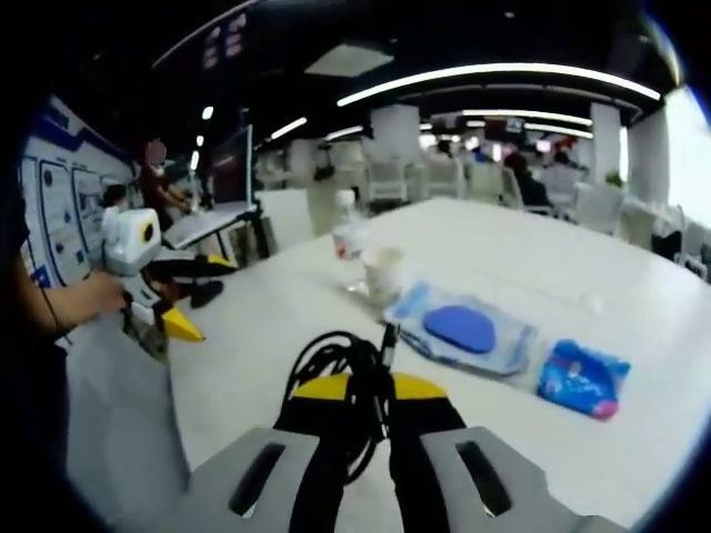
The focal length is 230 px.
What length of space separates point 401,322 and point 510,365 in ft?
0.535

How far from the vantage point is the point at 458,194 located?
2.637 m

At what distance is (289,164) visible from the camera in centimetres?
505.0

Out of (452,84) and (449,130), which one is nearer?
(449,130)

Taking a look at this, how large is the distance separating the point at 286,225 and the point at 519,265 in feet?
6.431

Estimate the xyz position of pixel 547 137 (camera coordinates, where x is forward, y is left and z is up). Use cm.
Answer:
(327.8, -385.4, 284.1)

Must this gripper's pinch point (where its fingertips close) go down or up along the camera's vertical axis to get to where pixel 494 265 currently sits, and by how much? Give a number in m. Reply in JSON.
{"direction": "up", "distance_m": 0.065}

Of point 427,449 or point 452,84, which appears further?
point 452,84

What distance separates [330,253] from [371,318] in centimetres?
29.1

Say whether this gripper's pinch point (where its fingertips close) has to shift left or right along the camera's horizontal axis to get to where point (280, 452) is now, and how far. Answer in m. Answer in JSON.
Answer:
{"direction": "left", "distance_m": 0.036}

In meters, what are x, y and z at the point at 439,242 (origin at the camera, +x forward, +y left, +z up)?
(0.589, -0.191, 0.072)

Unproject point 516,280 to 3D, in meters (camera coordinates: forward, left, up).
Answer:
(0.392, -0.292, -0.019)

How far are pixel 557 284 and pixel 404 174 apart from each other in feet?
9.367

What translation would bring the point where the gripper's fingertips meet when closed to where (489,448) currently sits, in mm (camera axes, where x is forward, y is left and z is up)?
(-83, -23, 6)

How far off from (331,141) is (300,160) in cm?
89.8

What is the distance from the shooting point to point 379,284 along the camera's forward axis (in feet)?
1.167

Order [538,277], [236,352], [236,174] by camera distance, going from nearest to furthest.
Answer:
[236,352]
[538,277]
[236,174]

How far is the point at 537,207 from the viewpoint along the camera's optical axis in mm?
1552

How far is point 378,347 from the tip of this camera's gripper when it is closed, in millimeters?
181

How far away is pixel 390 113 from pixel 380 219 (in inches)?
205.76

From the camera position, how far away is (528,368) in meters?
0.222

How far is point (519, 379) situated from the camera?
212mm

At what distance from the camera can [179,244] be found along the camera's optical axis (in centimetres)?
44.2

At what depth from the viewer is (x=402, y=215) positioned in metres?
0.846

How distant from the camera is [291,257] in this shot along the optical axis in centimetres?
62.0

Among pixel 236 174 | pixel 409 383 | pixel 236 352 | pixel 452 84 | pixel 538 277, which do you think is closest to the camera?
pixel 409 383

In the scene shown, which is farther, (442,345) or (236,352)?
(236,352)
